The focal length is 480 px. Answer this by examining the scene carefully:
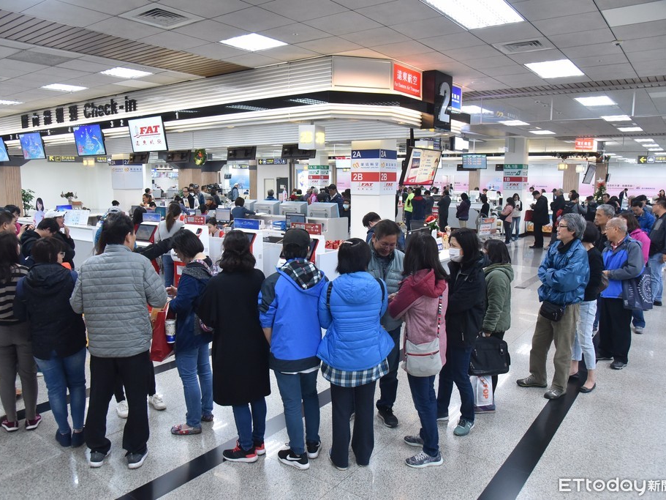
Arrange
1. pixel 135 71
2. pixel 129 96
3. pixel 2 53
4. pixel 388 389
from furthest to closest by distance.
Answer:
pixel 129 96, pixel 135 71, pixel 2 53, pixel 388 389

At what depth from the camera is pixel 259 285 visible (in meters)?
2.86

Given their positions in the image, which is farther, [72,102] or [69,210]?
[72,102]

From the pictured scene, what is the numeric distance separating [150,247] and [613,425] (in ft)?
13.5

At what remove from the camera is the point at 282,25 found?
5.57 meters

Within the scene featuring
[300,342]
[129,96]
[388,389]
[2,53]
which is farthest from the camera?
[129,96]

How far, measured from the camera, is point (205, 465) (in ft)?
9.98

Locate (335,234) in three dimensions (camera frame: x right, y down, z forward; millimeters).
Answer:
(50, -296, 9186)

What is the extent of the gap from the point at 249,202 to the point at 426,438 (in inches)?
369

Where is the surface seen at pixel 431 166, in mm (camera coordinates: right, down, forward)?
(2032, -1722, 9914)

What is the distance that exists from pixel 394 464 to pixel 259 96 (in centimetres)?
649

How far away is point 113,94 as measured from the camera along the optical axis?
10.4 metres

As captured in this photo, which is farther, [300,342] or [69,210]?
[69,210]

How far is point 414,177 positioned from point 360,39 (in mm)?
3655

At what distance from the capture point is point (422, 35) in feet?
19.6

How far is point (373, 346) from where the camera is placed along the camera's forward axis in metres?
2.75

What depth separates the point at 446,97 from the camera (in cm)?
839

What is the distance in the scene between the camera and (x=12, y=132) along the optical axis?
44.0 feet

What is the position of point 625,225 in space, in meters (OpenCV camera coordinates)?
(2.80, -0.23, 4.67)

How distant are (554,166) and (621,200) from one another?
16893 millimetres

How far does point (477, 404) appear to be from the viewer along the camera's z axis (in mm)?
3774

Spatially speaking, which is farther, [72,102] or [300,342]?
[72,102]

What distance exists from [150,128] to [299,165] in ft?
67.4
